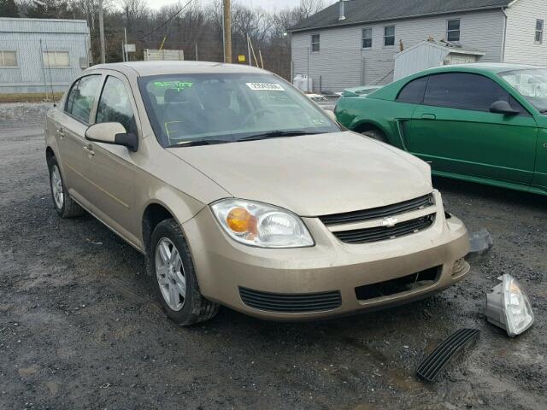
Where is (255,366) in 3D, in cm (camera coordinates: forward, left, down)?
(306, 10, 89)

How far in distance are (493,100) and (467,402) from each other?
14.1ft

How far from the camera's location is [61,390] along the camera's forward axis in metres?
2.84

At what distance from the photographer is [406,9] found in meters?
29.9

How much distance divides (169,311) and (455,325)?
1823mm

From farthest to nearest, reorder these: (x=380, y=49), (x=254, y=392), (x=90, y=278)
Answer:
(x=380, y=49) → (x=90, y=278) → (x=254, y=392)

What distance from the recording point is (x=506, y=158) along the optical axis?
19.4 feet

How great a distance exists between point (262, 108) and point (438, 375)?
7.72 ft

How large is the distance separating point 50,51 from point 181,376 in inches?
1300

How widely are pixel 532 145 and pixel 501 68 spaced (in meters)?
1.16

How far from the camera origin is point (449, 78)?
6.68 m

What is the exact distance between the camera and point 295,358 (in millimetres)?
3129

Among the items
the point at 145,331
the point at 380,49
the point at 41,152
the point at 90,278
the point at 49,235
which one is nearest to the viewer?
the point at 145,331

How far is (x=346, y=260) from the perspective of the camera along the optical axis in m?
2.86

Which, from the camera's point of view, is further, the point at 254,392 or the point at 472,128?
the point at 472,128

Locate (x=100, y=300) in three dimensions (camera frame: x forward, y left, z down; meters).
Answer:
(3.95, 1.24, 0.68)

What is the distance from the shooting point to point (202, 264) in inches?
121

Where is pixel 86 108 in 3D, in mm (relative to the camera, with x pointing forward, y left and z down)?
(4973, 1682, -866)

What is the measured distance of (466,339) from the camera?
10.6ft

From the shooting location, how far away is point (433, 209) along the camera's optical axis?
3.35m

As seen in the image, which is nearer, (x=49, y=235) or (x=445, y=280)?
(x=445, y=280)

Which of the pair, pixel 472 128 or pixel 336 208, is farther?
pixel 472 128

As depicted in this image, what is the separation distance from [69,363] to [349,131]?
264cm
